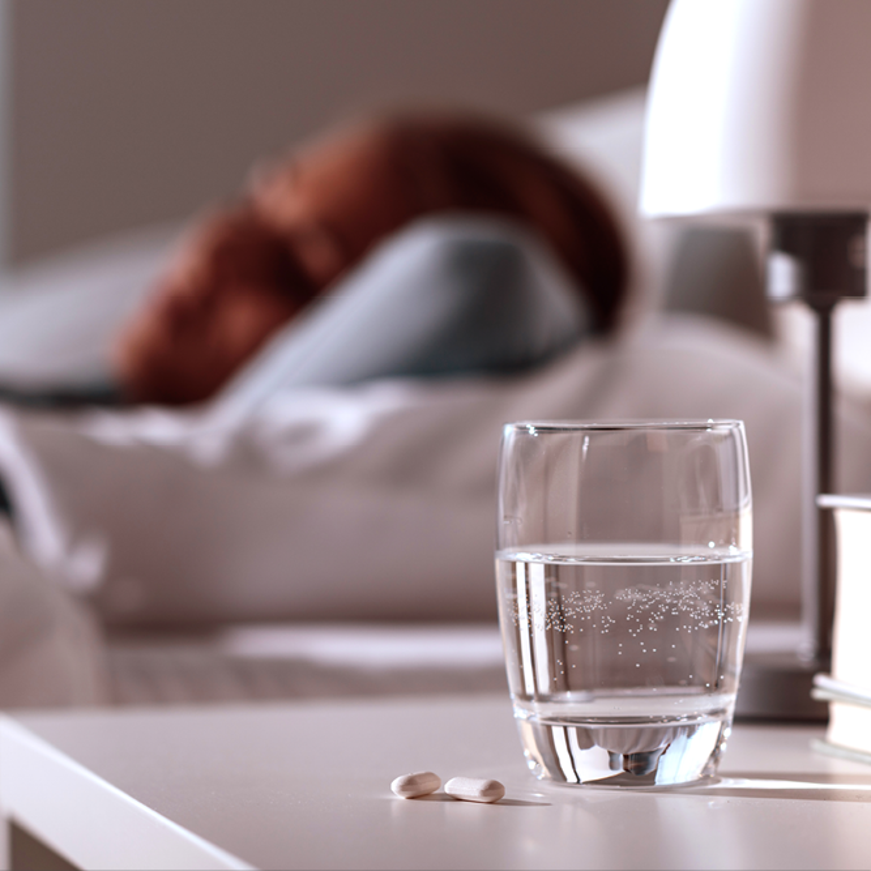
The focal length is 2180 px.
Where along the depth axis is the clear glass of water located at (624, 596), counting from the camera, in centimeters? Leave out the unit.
62.2

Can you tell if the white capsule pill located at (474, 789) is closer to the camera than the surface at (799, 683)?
yes

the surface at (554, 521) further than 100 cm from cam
no

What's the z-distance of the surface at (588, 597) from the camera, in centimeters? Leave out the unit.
62.3

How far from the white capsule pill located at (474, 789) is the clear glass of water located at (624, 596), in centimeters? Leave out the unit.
6.9

